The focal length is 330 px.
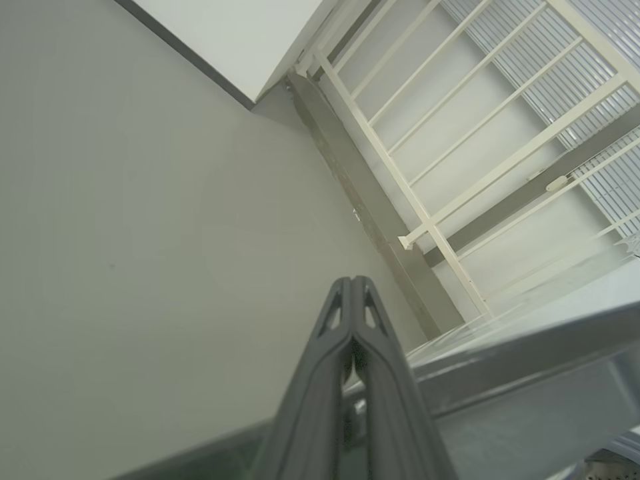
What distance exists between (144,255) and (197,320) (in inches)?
6.80

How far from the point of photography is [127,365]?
0.582m

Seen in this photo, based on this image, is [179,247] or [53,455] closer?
[53,455]

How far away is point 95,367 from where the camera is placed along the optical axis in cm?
55.0

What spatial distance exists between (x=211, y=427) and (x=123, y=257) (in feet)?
1.199

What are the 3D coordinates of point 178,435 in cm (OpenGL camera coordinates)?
(-24.5, -34.1, -58.5)

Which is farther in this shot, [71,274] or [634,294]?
[71,274]

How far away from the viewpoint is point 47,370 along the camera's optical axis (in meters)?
0.505

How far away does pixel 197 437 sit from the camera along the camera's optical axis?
0.598 m

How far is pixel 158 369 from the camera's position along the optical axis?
61.5 centimetres

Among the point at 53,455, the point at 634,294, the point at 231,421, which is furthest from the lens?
the point at 231,421

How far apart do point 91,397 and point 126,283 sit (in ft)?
0.652

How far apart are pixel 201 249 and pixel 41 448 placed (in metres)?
0.436

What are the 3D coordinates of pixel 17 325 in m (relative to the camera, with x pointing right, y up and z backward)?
(-0.448, -0.127, -0.505)

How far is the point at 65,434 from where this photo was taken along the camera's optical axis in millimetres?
487

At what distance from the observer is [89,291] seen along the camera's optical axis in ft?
1.943

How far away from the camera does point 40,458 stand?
0.455 m

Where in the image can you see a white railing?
(458, 133)
